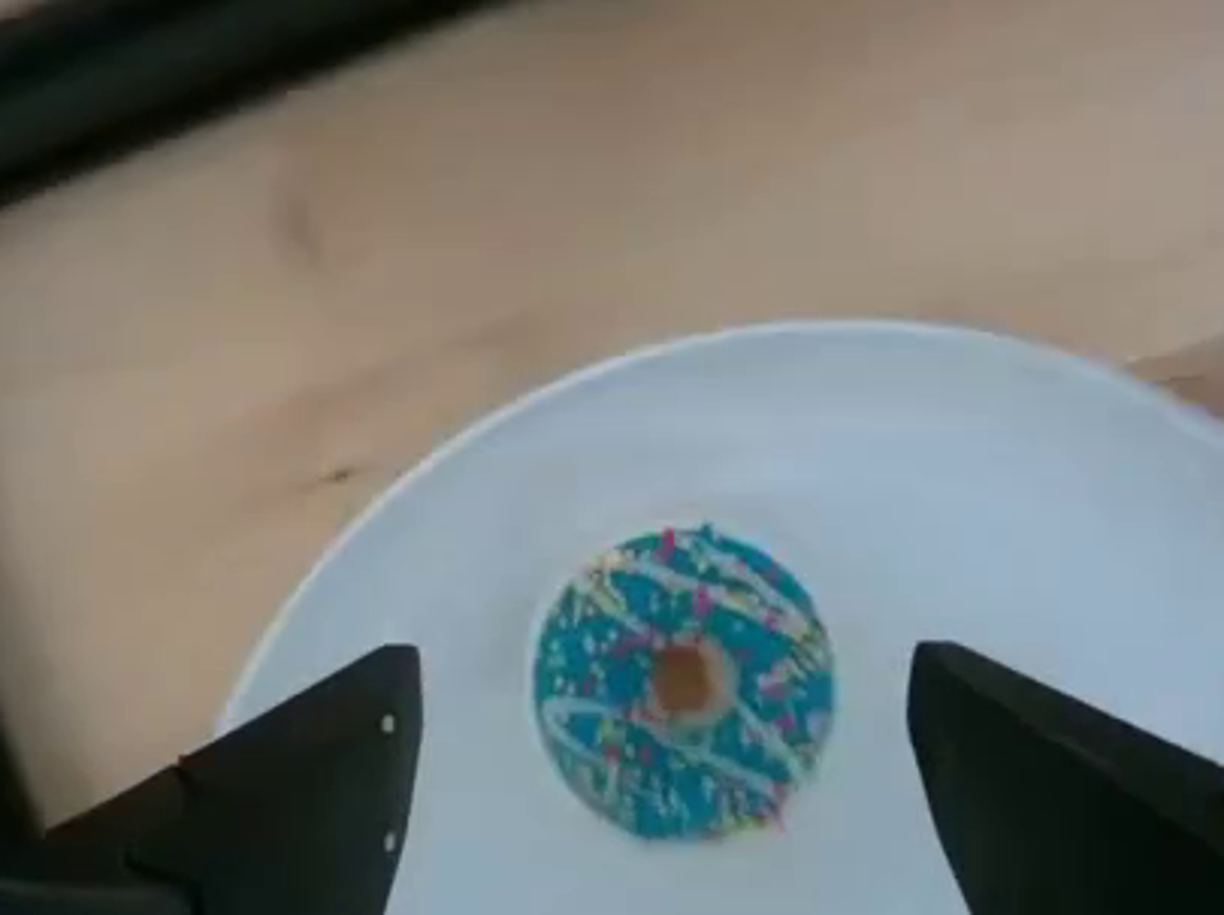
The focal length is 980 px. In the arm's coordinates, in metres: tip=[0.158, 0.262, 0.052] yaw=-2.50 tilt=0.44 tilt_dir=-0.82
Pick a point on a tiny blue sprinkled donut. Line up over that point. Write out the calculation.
Tiny blue sprinkled donut: pixel (684, 680)
Where the gripper would land: (668, 675)
Gap right in the picture ≈ 0.002 m
Gap up in the picture ≈ -0.002 m
Picture right, in the arm's axes = (cos(yaw), sin(yaw)) = (cos(-2.50), sin(-2.50)) = (-0.801, -0.598)
Picture up, in the arm's axes = (-sin(yaw), cos(yaw)) = (0.598, -0.801)
Move = gap right × picture right + gap up × picture up = 0.002 × (-0.801, -0.598) + (-0.002) × (0.598, -0.801) = (-0.003, 0.000) m
New position = tip + move = (0.158, 0.262) + (-0.003, 0.000) = (0.155, 0.262) m
Length of the move = √((-0.003)² + 0.000²) = 0.003 m
Lined up before moving (within 0.02 m)? 0.003 < 0.02, so yes
